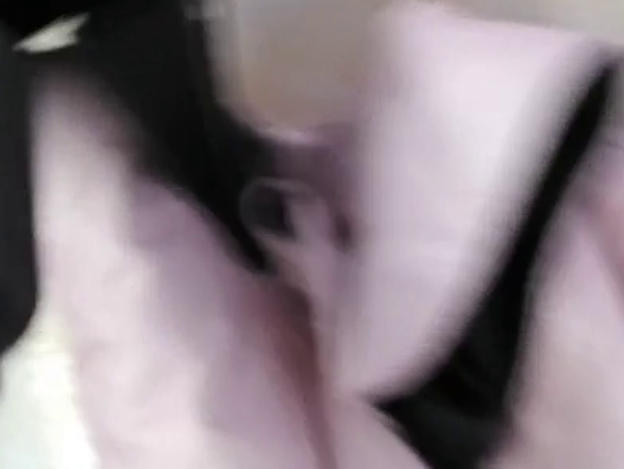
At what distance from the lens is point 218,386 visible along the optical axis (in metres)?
0.149

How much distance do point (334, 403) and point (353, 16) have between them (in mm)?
123

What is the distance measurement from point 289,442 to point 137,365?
32mm

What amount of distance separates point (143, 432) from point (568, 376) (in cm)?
8.3

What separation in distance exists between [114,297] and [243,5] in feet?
0.387

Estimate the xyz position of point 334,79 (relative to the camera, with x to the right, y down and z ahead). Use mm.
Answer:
(6, -43, 227)

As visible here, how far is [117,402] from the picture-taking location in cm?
15.2

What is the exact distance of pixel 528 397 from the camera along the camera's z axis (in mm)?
159

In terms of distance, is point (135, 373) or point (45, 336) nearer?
point (135, 373)

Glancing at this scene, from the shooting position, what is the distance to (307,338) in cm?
16.5

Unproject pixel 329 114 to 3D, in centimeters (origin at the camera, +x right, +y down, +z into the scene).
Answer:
(0.5, -3.3, 22.3)

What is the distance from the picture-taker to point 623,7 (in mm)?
217

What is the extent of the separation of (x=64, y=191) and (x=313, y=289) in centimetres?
5.4

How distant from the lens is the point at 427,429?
0.492ft

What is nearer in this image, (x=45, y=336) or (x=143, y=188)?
(x=143, y=188)

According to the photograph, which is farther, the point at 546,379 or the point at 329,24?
the point at 329,24

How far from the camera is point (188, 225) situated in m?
0.162

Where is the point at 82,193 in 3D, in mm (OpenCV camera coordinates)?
(-45, -8, 160)

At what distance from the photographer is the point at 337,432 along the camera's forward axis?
0.498 ft

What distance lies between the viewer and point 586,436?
0.501 ft
